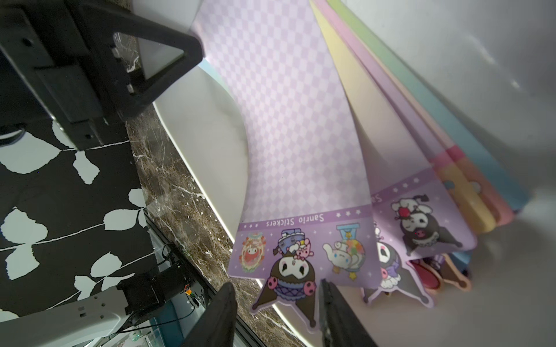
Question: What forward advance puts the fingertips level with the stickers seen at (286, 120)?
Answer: About 91 mm.

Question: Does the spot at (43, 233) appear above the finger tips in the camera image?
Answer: Yes.

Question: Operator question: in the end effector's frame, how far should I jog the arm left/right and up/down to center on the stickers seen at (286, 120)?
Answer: Right: 7 mm, then up: 58 mm.

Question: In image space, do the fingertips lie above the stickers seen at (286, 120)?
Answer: No.

